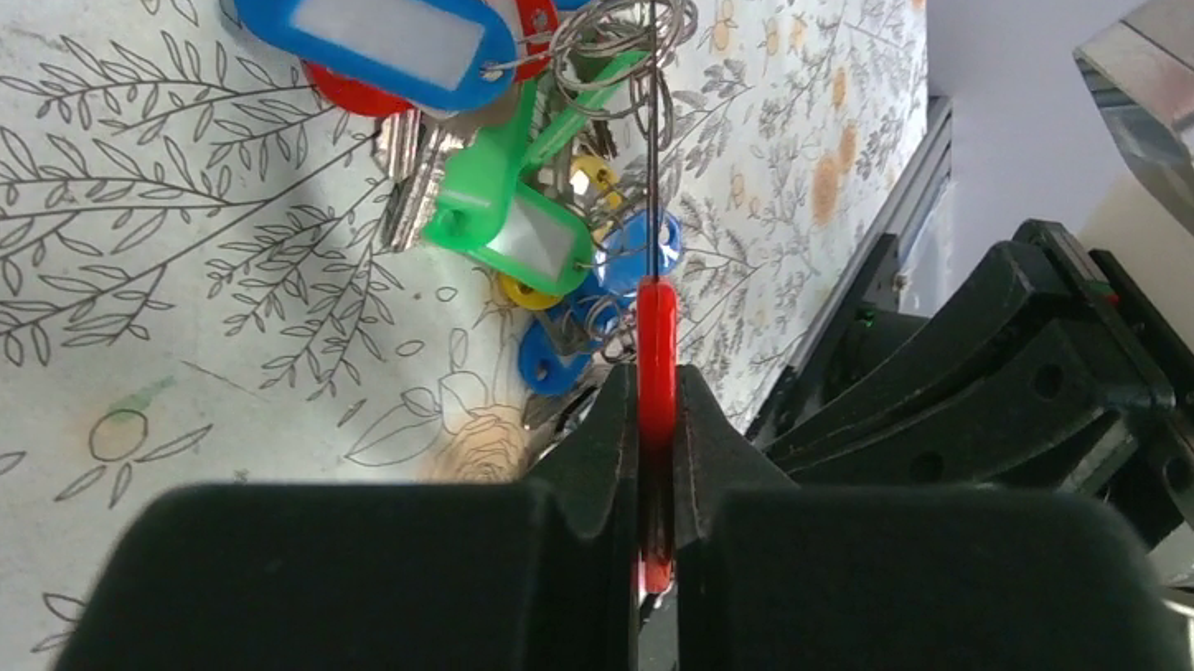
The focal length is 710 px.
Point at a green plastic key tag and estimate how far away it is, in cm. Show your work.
Pixel: (536, 251)
Edges: (517, 278), (561, 207)
Span in the image = sqrt((561 - 517)**2 + (278 - 207)**2) = 84 px
Actual span ~ 2.1 cm
Depth = focal length * actual span / span in the image = 710 * 2.1 / 84 = 17.8 cm
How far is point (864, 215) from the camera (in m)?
0.457
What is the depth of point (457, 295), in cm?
17.2
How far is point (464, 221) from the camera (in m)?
0.157
